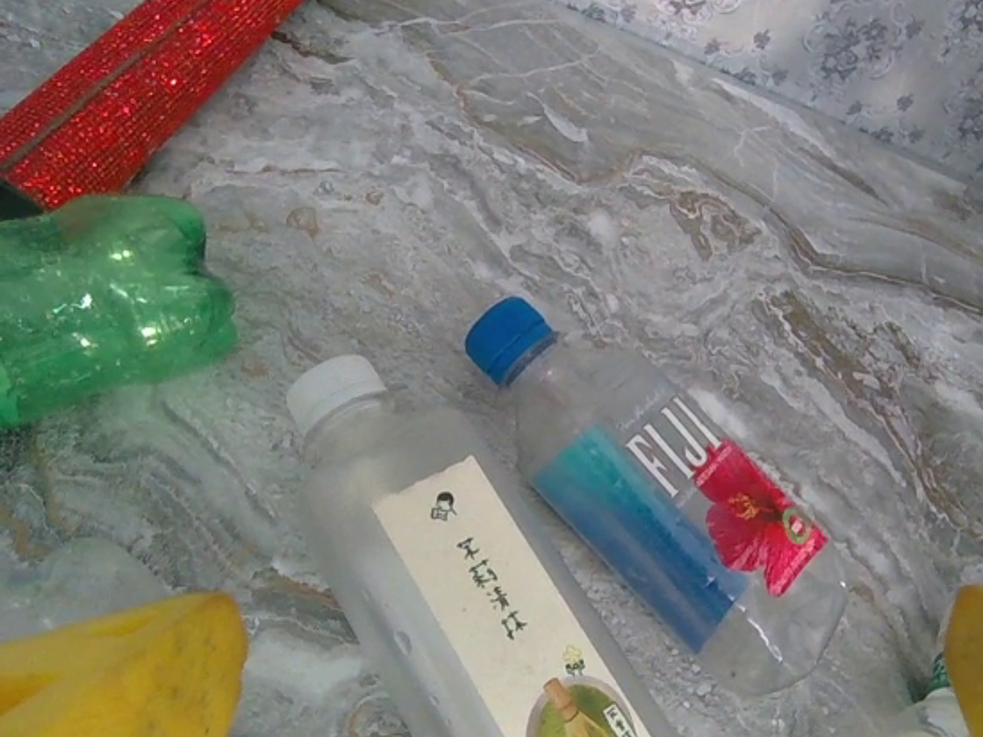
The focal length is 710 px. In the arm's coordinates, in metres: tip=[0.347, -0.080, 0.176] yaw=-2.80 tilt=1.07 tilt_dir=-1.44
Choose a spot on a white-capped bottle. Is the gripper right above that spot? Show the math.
White-capped bottle: pixel (520, 696)
Going straight down, the gripper lands at: (437, 726)
Error right in the image ≈ 0.018 m
Error up in the image ≈ 0.006 m
Image right, in the arm's axes = (cos(yaw), sin(yaw)) = (cos(-2.80), sin(-2.80)) = (-0.942, -0.335)
Image up, in the arm's axes = (-sin(yaw), cos(yaw)) = (0.335, -0.942)
Move = error right · image right + error up · image up = 0.018 · (-0.942, -0.335) + 0.006 · (0.335, -0.942) = (-0.015, -0.012) m
Goal = tip + move = (0.347, -0.080) + (-0.015, -0.012) = (0.332, -0.092) m
Distance to move = √((-0.015)² + (-0.012)²) = 0.019 m
Lined up (within 0.02 m)? 0.019 < 0.02, so yes
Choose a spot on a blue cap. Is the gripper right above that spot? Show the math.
Blue cap: pixel (507, 333)
Going straight down, the gripper lands at: (437, 726)
Error right in the image ≈ 0.010 m
Error up in the image ≈ 0.128 m
Image right, in the arm's axes = (cos(yaw), sin(yaw)) = (cos(-2.80), sin(-2.80)) = (-0.942, -0.335)
Image up, in the arm's axes = (-sin(yaw), cos(yaw)) = (0.335, -0.942)
Move = error right · image right + error up · image up = 0.010 · (-0.942, -0.335) + 0.128 · (0.335, -0.942) = (0.033, -0.124) m
Goal = tip + move = (0.347, -0.080) + (0.033, -0.124) = (0.380, -0.204) m
Distance to move = √(0.033² + (-0.124)²) = 0.128 m
Lined up (within 0.02 m)? 0.128 ≥ 0.02, so no
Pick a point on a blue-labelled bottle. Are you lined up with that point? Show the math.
Blue-labelled bottle: pixel (618, 446)
Going straight down, the gripper lands at: (437, 726)
Error right in the image ≈ 0.048 m
Error up in the image ≈ 0.085 m
Image right, in the arm's axes = (cos(yaw), sin(yaw)) = (cos(-2.80), sin(-2.80)) = (-0.942, -0.335)
Image up, in the arm's axes = (-sin(yaw), cos(yaw)) = (0.335, -0.942)
Move = error right · image right + error up · image up = 0.048 · (-0.942, -0.335) + 0.085 · (0.335, -0.942) = (-0.017, -0.096) m
Goal = tip + move = (0.347, -0.080) + (-0.017, -0.096) = (0.330, -0.176) m
Distance to move = √((-0.017)² + (-0.096)²) = 0.097 m
Lined up (within 0.02 m)? 0.097 ≥ 0.02, so no
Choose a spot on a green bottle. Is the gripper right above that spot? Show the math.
Green bottle: pixel (110, 301)
Going straight down, the gripper lands at: (437, 726)
Error right in the image ≈ -0.110 m
Error up in the image ≈ 0.106 m
Image right, in the arm's axes = (cos(yaw), sin(yaw)) = (cos(-2.80), sin(-2.80)) = (-0.942, -0.335)
Image up, in the arm's axes = (-sin(yaw), cos(yaw)) = (0.335, -0.942)
Move = error right · image right + error up · image up = -0.110 · (-0.942, -0.335) + 0.106 · (0.335, -0.942) = (0.139, -0.063) m
Goal = tip + move = (0.347, -0.080) + (0.139, -0.063) = (0.486, -0.143) m
Distance to move = √(0.139² + (-0.063)²) = 0.153 m
Lined up (within 0.02 m)? 0.153 ≥ 0.02, so no
